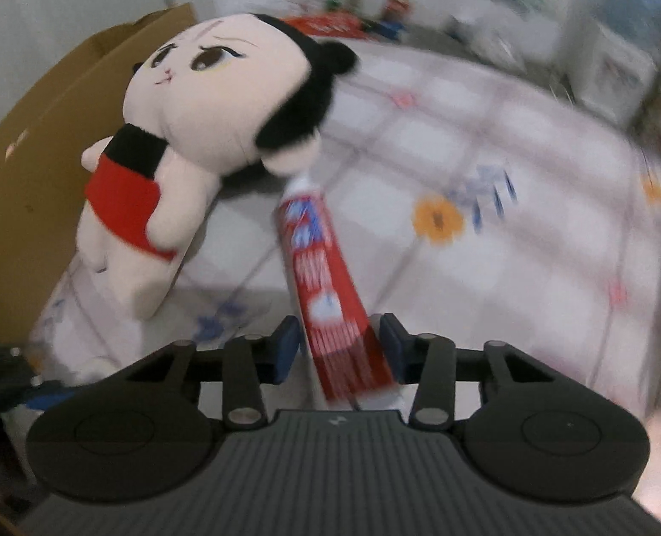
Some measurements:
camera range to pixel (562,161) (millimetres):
195
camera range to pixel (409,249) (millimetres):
182
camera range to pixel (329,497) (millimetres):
42
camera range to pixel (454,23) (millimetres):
1046
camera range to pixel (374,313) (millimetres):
167
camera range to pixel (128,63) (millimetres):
191
